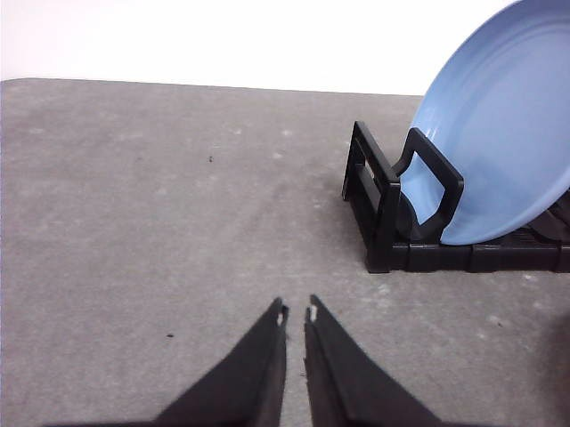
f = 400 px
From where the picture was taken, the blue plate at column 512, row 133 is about 32 cm away.
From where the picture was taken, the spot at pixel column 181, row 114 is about 58 cm away.
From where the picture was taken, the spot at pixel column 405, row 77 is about 72 cm away.
